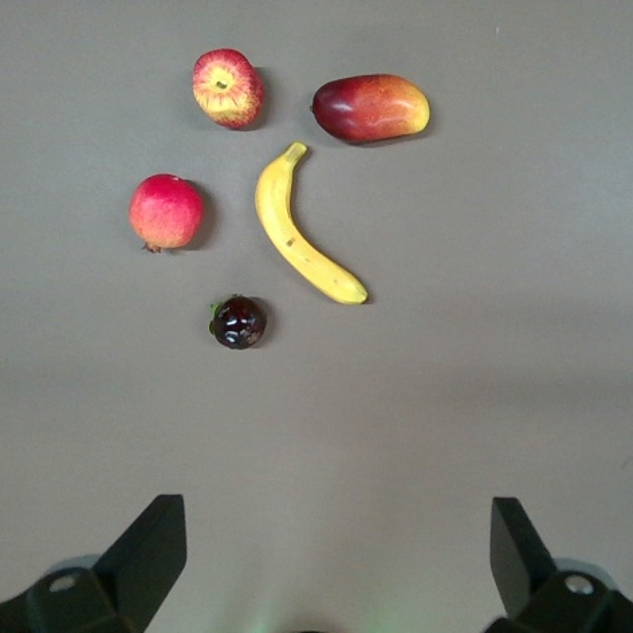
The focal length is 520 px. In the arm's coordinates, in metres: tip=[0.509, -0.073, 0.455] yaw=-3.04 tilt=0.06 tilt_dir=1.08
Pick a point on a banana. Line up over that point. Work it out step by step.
Banana: at (319, 268)
Where the gripper would land: (376, 324)
Gap right in the image ≈ -0.060 m
Gap up in the image ≈ 0.069 m
Image right, in the arm's axes = (cos(yaw), sin(yaw)) = (cos(-3.04), sin(-3.04)) = (-0.995, -0.101)
Image up, in the arm's axes = (-sin(yaw), cos(yaw)) = (0.101, -0.995)
Move = gap right × image right + gap up × image up = -0.060 × (-0.995, -0.101) + 0.069 × (0.101, -0.995) = (0.067, -0.063) m
New position = tip + move = (0.509, -0.073) + (0.067, -0.063) = (0.576, -0.136) m
Length of the move = √(0.067² + (-0.063)²) = 0.092 m
Lined up already (within 0.02 m)? 0.092 ≥ 0.02, so no
